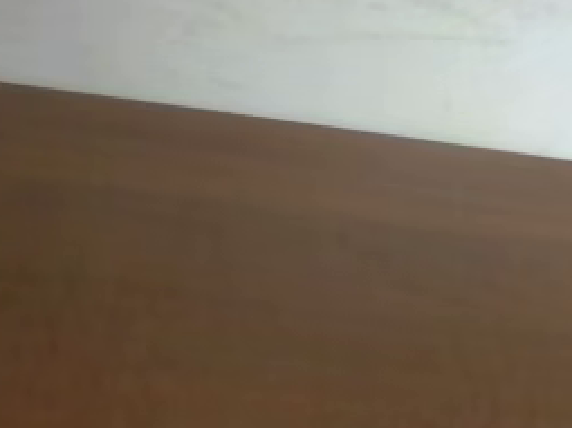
### Judging by depth only, is pixel (541, 408) nearer to the viewer than pixel (115, 227)? Answer yes or no.
Yes

### Please tell me whether pixel (256, 10) or pixel (463, 393) is farther from the camera.
Pixel (256, 10)

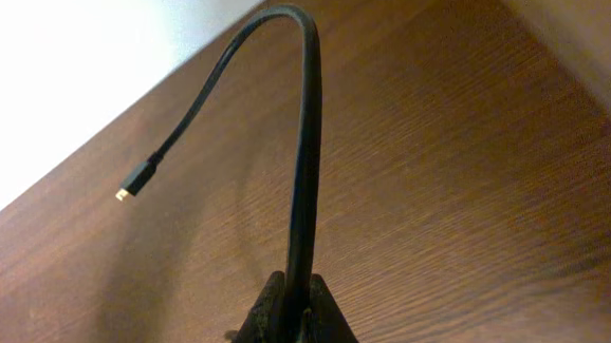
### Judging by depth only, is pixel (98, 86) nearer to the viewer than pixel (545, 38)? Answer yes or no.
No

### Please tell me whether pixel (608, 229) or pixel (271, 243) is farther from the camera.
Pixel (271, 243)

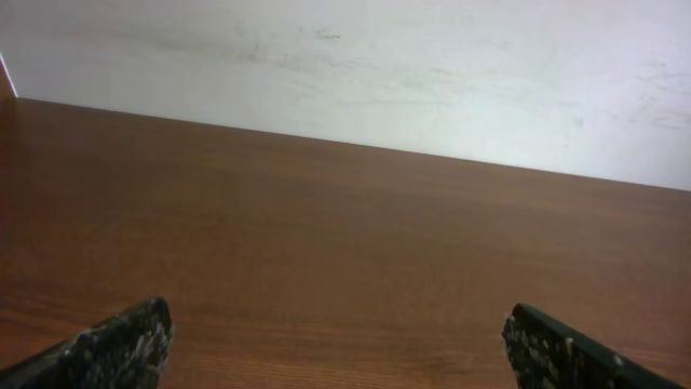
### Judging by depth only, is pixel (624, 126) nearer to the viewer than pixel (552, 338)? Answer yes or no.
No

### Please tell me whether pixel (593, 158) or pixel (611, 238) is farther from the camera.
Pixel (593, 158)

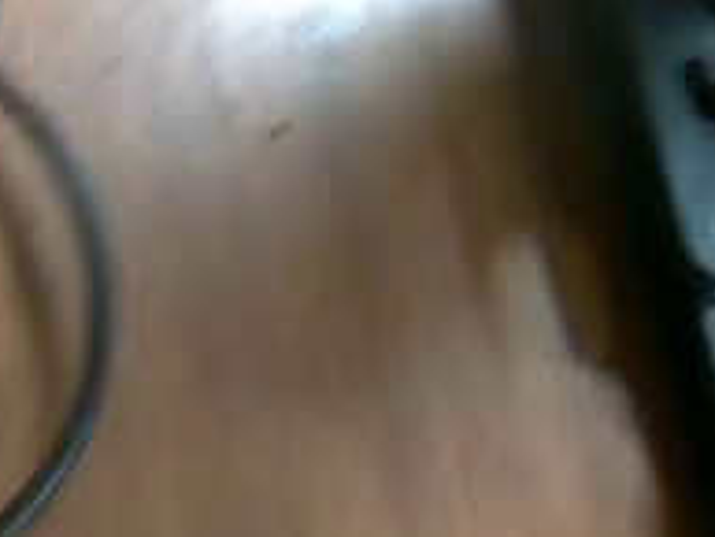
### Judging by depth only, is pixel (112, 464) nearer to the viewer than pixel (405, 64)? Answer yes or no.
Yes

